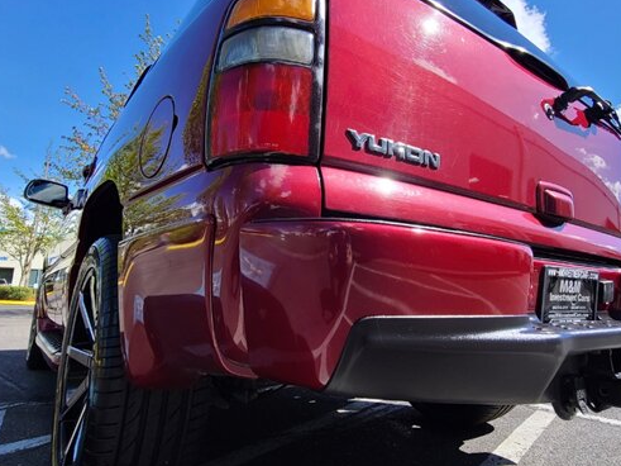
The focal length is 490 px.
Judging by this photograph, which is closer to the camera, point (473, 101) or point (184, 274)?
point (184, 274)

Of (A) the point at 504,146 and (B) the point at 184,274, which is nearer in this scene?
(B) the point at 184,274

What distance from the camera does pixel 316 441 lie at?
269 cm

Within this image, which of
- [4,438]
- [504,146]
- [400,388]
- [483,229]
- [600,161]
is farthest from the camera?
[4,438]

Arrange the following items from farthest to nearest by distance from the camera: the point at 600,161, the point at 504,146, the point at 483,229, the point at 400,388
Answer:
the point at 600,161
the point at 504,146
the point at 483,229
the point at 400,388

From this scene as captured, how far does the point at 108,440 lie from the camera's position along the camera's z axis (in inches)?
60.3

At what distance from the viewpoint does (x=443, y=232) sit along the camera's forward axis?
3.65 feet

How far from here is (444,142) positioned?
132cm

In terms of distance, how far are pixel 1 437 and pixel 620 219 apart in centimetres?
328

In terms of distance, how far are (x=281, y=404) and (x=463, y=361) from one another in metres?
2.56

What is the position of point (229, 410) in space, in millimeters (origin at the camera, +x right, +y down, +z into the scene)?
(-520, 1150, 3259)

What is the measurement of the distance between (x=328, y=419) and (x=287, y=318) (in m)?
2.35

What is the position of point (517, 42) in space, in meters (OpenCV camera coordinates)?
(0.80, -0.74, 1.81)

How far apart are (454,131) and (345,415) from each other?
7.72ft

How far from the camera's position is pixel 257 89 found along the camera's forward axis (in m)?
1.12

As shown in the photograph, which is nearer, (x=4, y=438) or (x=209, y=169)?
(x=209, y=169)

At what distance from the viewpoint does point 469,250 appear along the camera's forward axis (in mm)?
1133

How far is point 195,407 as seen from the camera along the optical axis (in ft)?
5.53

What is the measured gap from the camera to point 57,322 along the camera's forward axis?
3.29m

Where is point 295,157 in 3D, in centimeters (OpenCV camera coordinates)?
(-3, -17, 107)

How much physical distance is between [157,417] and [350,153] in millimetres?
1069

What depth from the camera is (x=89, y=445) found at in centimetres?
154

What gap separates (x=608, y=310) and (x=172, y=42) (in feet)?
6.44
